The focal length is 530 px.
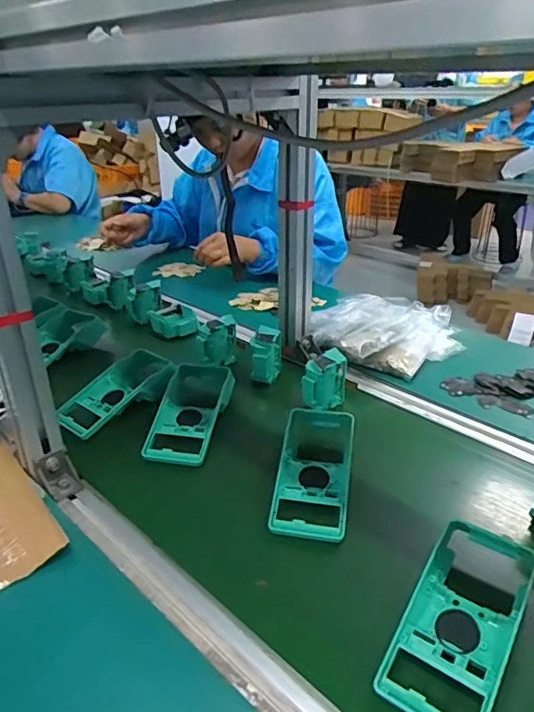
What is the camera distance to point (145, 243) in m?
1.478

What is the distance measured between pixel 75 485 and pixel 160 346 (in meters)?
0.459

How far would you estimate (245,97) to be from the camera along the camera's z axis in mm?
679

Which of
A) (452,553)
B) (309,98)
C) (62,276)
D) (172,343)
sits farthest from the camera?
(62,276)

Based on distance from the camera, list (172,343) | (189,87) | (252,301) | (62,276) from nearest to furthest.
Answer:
(189,87)
(172,343)
(252,301)
(62,276)

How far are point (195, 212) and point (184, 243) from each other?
0.359 feet

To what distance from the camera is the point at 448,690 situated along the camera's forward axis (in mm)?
412

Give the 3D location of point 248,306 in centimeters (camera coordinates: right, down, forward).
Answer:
(-4.0, -10.7, 115.0)

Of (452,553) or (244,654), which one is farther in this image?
(452,553)

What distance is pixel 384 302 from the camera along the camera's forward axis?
3.065 ft

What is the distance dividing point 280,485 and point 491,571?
0.226 m

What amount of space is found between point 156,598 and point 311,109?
656 millimetres

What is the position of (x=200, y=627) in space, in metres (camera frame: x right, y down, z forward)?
(-0.058, 0.237, 0.459)

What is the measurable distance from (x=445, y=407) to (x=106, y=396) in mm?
507

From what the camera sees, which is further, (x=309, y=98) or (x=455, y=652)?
(x=309, y=98)

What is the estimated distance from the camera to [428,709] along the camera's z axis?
38.9 cm

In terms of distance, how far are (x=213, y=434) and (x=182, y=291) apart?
782 mm

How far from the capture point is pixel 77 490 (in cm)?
61.3

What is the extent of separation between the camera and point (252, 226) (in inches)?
52.04

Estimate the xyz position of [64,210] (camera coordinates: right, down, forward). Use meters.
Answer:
(-0.802, -0.576, 2.089)

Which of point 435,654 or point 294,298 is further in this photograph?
point 294,298

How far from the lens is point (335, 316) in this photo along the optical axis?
897 mm

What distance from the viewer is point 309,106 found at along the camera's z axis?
0.751 metres
